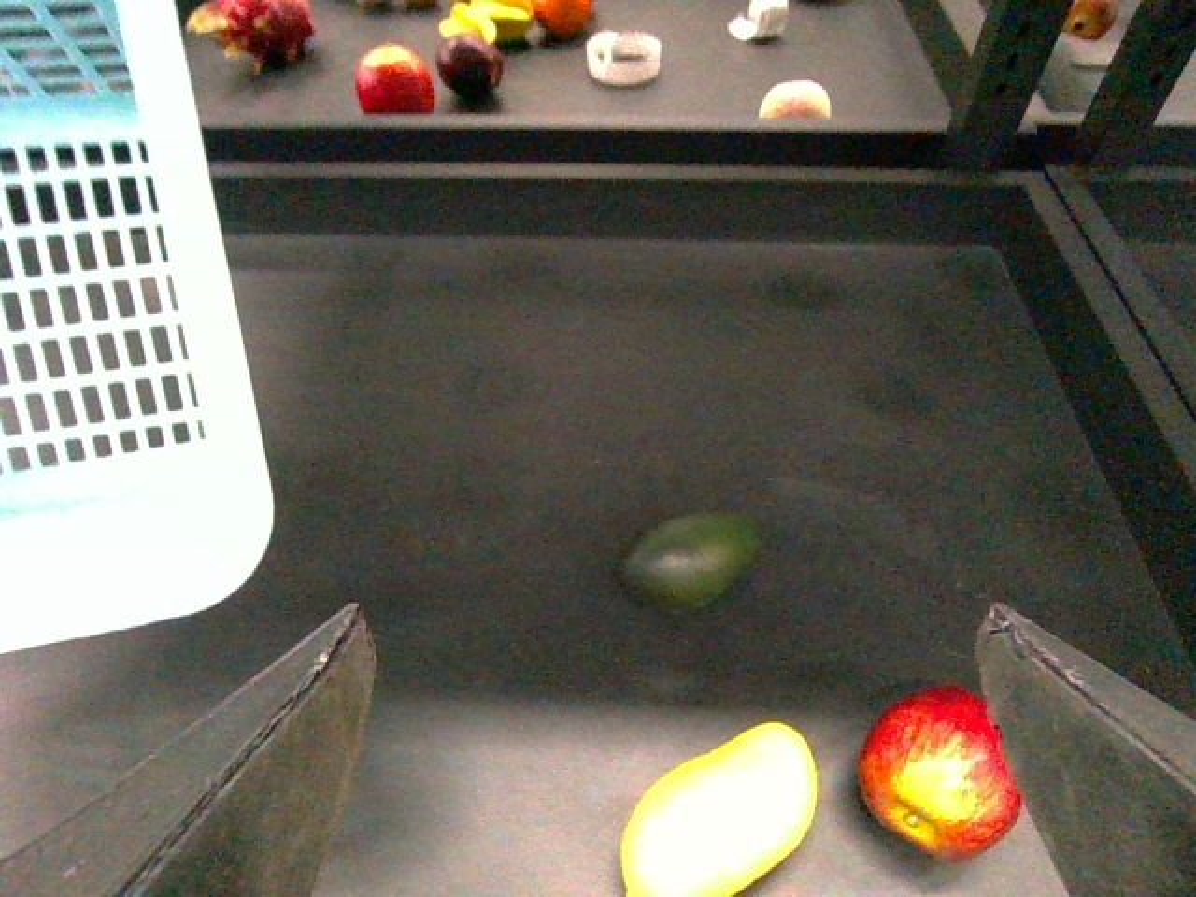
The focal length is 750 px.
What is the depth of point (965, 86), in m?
0.696
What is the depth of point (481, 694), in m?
0.454
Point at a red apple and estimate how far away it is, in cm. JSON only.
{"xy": [937, 780], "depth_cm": 34.6}
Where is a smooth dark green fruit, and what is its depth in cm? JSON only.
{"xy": [692, 559], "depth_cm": 45.6}
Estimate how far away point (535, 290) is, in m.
0.695
